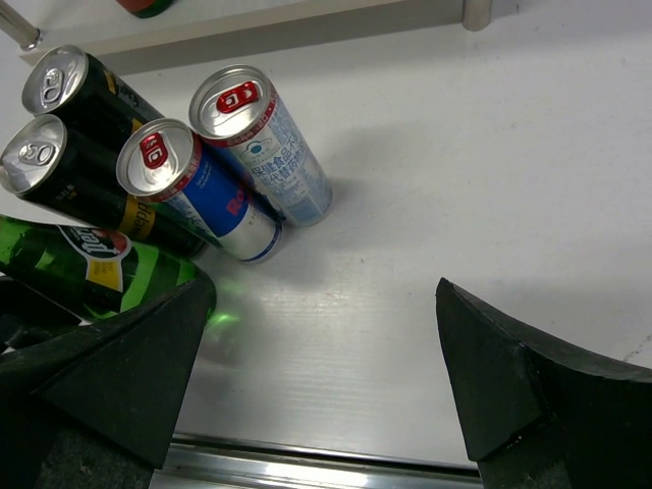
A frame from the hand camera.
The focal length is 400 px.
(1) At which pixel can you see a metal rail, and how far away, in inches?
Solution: (326, 464), 11 in
